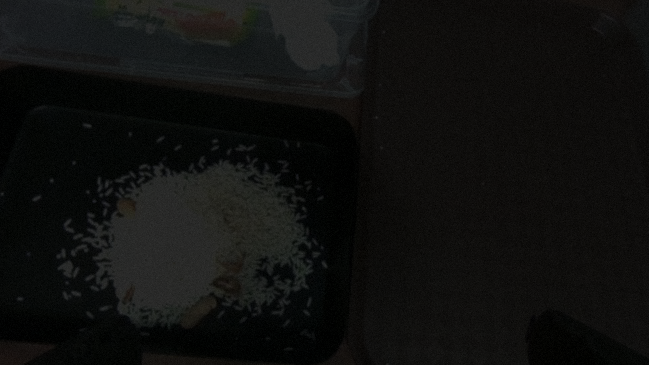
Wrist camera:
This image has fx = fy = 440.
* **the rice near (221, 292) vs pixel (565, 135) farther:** Pixel (565, 135)
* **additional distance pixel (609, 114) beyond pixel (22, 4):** 11.8cm
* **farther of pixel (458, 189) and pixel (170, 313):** Pixel (458, 189)
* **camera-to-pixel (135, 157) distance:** 34.2cm
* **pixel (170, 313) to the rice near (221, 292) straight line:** 3.7cm
